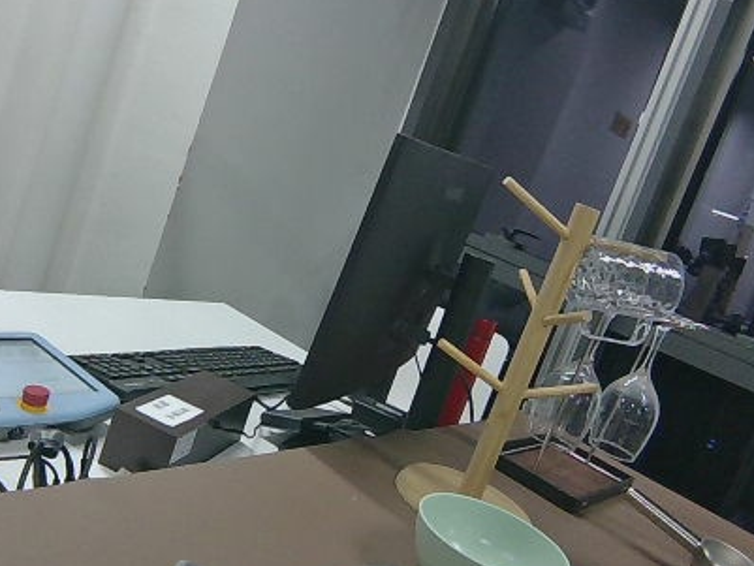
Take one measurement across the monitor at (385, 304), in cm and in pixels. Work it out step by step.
Physical span ≈ 32.2 cm
Edges: (348, 395), (448, 152)
Apparent span = √((448 − 348)² + (395 − 152)²) = 263 px
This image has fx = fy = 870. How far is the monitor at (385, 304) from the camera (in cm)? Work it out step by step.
Depth = focal length × physical span ÷ apparent span = 870 × 32.2 ÷ 263 = 106.5 cm
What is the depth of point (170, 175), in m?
2.437
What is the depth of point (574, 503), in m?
1.018
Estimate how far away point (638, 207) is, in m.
1.418
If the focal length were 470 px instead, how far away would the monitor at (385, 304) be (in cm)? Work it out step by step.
Depth = focal length × physical span ÷ apparent span = 470 × 32.2 ÷ 263 = 57.5 cm
